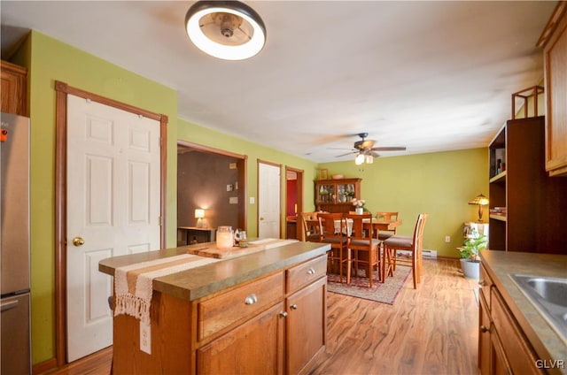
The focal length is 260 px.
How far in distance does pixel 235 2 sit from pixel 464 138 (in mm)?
4488

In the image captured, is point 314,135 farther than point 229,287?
Yes

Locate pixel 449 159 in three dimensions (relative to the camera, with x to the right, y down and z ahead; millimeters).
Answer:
(3419, -574, 5395)

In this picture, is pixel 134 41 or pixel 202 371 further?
pixel 134 41

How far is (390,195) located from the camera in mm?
6016

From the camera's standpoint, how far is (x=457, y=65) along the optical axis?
2070 mm

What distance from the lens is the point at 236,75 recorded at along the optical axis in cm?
228

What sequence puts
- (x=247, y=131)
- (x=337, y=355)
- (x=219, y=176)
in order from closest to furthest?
1. (x=337, y=355)
2. (x=247, y=131)
3. (x=219, y=176)

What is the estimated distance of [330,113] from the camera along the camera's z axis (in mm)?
3199

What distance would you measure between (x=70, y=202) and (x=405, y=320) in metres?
3.07

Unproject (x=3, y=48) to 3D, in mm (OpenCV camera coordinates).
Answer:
(-2013, -1005, 1888)

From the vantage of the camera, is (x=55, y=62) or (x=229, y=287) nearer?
(x=229, y=287)

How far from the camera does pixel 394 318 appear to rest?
2611 mm

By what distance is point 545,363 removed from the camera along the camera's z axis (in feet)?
2.12

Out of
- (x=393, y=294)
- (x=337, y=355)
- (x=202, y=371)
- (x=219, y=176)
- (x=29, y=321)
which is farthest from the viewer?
(x=219, y=176)

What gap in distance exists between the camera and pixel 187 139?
354 cm

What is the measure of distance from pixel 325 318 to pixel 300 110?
87.4 inches

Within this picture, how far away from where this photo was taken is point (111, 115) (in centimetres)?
214

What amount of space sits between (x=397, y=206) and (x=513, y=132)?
4.37 m

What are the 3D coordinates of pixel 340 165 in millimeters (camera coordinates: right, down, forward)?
(1448, -550, 6641)

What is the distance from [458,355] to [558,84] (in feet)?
6.33

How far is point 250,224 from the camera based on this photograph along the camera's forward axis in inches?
182

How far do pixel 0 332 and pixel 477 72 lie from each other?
3.75 m
